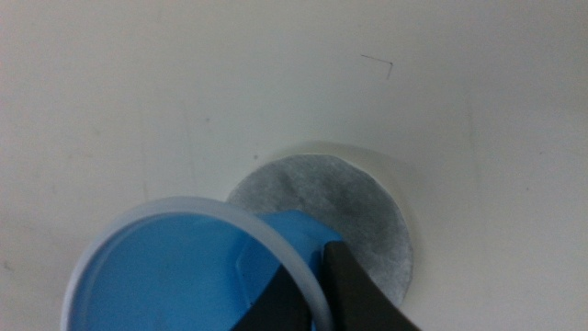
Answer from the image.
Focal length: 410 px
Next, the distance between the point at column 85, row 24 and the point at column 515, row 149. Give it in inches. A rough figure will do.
Estimated: 8 in.
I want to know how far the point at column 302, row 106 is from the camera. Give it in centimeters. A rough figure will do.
The point at column 302, row 106 sits about 18 cm away.
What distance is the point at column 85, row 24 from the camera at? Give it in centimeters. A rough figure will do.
About 21 cm.
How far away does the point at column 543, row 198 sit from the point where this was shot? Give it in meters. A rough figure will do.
About 0.17 m.
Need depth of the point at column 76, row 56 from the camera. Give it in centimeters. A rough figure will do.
Around 21 cm.
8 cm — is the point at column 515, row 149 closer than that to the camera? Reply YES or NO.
NO
